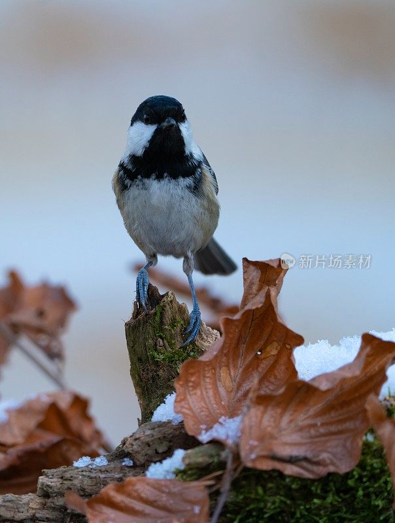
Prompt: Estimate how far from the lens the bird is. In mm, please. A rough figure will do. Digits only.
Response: 331

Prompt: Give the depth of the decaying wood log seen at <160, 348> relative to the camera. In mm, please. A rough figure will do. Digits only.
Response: 272

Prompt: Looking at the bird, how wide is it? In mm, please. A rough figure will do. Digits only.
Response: 38

